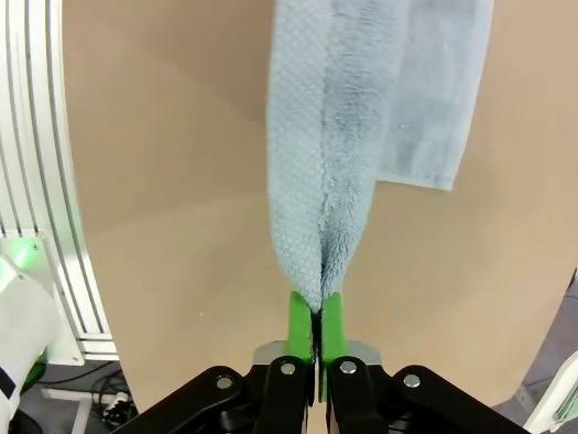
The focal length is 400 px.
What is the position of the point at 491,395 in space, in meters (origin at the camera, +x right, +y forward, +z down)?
(0.332, 0.554, 0.296)

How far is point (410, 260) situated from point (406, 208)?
6.1 centimetres

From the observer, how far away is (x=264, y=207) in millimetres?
352

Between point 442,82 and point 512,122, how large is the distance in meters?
0.094

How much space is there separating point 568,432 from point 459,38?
3.202ft

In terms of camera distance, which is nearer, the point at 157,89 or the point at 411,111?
the point at 157,89

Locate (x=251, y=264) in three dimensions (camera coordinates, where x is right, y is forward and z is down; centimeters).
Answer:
(-3.5, 37.5, 4.5)

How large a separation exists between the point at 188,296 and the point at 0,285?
0.297 metres

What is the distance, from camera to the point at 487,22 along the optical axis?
29.6 cm

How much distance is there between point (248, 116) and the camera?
31.4cm

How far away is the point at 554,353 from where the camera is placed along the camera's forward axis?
1.976 meters

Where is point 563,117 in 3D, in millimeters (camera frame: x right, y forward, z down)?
(293, 348, -107)

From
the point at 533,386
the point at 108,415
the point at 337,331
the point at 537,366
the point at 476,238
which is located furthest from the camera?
the point at 537,366

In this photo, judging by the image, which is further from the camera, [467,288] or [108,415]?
[108,415]

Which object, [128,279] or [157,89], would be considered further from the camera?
[128,279]

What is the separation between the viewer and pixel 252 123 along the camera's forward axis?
1.043ft

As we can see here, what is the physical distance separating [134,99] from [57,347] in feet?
1.511

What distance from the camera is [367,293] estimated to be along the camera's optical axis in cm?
40.9

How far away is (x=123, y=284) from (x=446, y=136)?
33.8 cm

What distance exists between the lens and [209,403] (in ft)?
0.300

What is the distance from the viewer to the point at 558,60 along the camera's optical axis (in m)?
0.319

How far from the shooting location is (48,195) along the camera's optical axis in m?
0.453

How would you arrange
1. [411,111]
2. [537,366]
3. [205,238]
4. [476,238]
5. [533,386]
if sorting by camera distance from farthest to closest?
1. [537,366]
2. [533,386]
3. [476,238]
4. [205,238]
5. [411,111]
